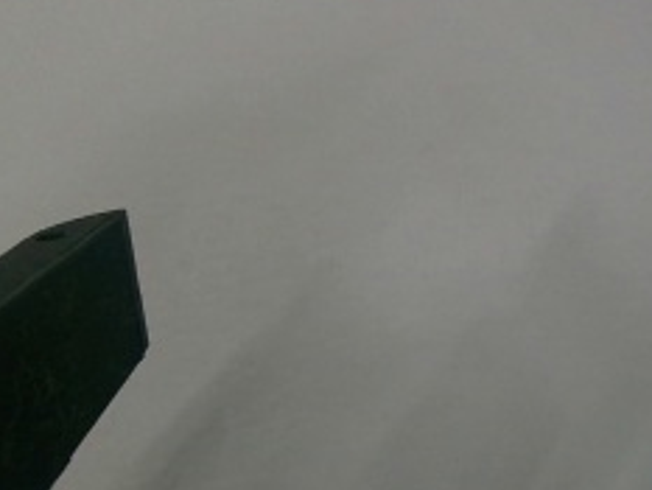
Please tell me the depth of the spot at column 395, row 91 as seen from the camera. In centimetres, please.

About 15.7 cm.

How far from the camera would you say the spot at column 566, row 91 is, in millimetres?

About 153 mm.

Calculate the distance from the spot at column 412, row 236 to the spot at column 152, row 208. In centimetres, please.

About 6.1 cm.

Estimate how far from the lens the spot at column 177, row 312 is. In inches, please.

About 5.3 in.

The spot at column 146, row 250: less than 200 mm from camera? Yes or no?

Yes.

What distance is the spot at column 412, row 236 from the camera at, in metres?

About 0.139 m.

